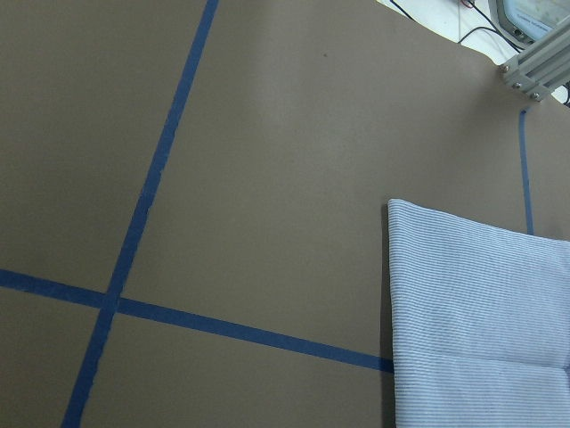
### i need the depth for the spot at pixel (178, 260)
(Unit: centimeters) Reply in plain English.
It's about 29.3cm away.

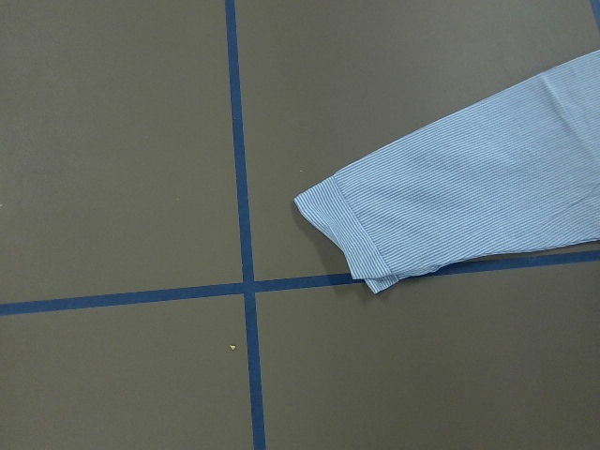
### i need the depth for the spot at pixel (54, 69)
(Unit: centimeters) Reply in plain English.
It's about 42.9cm away.

